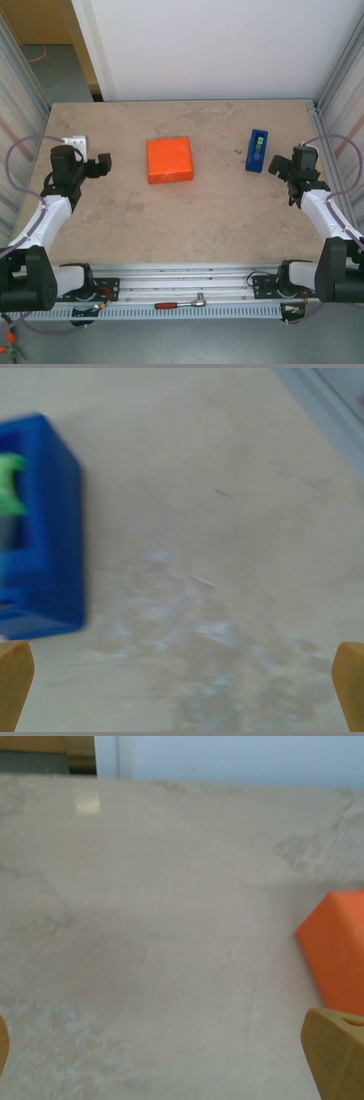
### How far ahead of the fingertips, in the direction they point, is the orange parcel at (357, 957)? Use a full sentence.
Along where the gripper points, the separation between its tips and the orange parcel at (357, 957) is 5 inches.

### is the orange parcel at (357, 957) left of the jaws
No

